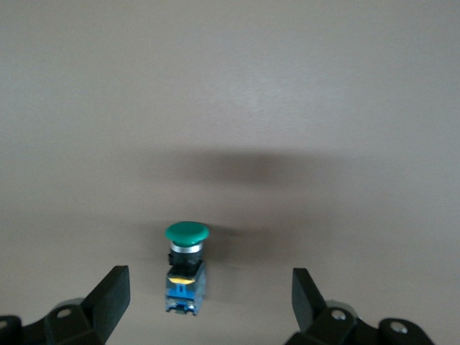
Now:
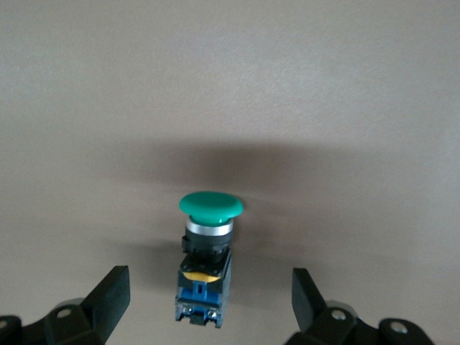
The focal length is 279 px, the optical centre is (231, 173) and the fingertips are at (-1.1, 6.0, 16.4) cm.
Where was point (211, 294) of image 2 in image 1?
[188, 292]
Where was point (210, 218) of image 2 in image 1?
[185, 242]
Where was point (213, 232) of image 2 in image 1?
[188, 250]
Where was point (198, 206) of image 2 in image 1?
[178, 234]
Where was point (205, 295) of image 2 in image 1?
[184, 293]
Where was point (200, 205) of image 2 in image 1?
[179, 233]
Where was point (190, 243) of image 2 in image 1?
[173, 258]
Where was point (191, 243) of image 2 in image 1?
[174, 258]
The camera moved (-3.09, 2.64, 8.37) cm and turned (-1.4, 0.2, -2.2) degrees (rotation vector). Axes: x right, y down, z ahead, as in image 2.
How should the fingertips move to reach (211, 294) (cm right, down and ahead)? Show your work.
Same point in image 1: (188, 292)
Lens distortion: small
Corrected for the turn = (188, 292) rotated by (1.4, -0.2, 2.2) degrees = (183, 282)
Parallax in x = 183 - 211 = -28 px
Pixels from centre = 183 - 231 = -48 px
Depth = (focal length · move right - pixels from centre · move ahead) / parallax = (279 · (-3.09) - (-48) · 8.37) / (-28) = (-862.11 - (-401.76)) / (-28) = -460.35 / (-28) = 16.4 cm
Right of the camera = (x - centre x) · depth / focal length = (211 - 231) · 16.4 / 279 = -1.2 cm
Down from the camera = (y - centre y) · depth / focal length = (294 - 173) · 16.4 / 279 = 7.1 cm
Offset = (right, down, depth) - fingertips = (-1.2, 7.1, 16.4) - (-1.1, 6.0, 16.4) = (-0.1, 1.1, 0.0) cm
Between the fingers? maybe
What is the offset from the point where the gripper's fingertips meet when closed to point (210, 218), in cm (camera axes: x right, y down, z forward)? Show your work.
Same point in image 1: (185, 242)
Lens distortion: small
Corrected for the turn = (185, 242) rotated by (1.4, -0.2, 2.2) degrees = (182, 233)
Parallax in x = 182 - 210 = -28 px
Pixels from centre = 182 - 231 = -49 px
Depth = (focal length · move right - pixels from centre · move ahead) / parallax = (279 · (-3.09) - (-49) · 8.37) / (-28) = (-862.11 - (-410.13)) / (-28) = -451.98 / (-28) = 16.1 cm
Right of the camera = (x - centre x) · depth / focal length = (210 - 231) · 16.1 / 279 = -1.2 cm
Down from the camera = (y - centre y) · depth / focal length = (218 - 173) · 16.1 / 279 = 2.6 cm
Offset = (right, down, depth) - fingertips = (-1.2, 2.6, 16.1) - (-1.1, 6.0, 16.4) = (-0.1, -3.4, -0.3) cm
Between the fingers? no
